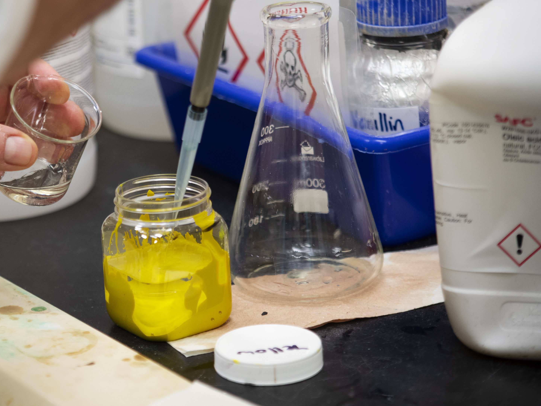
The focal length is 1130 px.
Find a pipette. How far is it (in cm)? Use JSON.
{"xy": [206, 64], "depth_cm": 57.8}
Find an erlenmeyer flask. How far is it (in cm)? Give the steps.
Position in the image: (301, 176)
Opposite edges: (295, 2), (306, 298)
Size in the image = sqrt((306 - 295)^2 + (298 - 2)^2) = 296 px
Real size: about 17.7 cm
Distance from the camera = focal length * real size / size in the image = 1130 * 17.7 / 296 = 67.6 cm
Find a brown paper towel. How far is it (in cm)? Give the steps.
Position in the image: (372, 301)
Opposite edges: (171, 344), (439, 275)
Size in the image = sqrt((439 - 171)^2 + (344 - 275)^2) = 277 px
Real size: about 16.1 cm
Distance from the camera = focal length * real size / size in the image = 1130 * 16.1 / 277 = 65.7 cm
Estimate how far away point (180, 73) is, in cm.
82.1
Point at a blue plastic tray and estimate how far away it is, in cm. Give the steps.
Position in the image: (373, 154)
Opposite edges: (137, 61), (433, 205)
Size in the image = sqrt((433 - 137)^2 + (205 - 61)^2) = 329 px
Real size: about 20.9 cm
Distance from the camera = focal length * real size / size in the image = 1130 * 20.9 / 329 = 71.8 cm
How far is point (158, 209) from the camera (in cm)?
64.2
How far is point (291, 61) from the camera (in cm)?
67.5
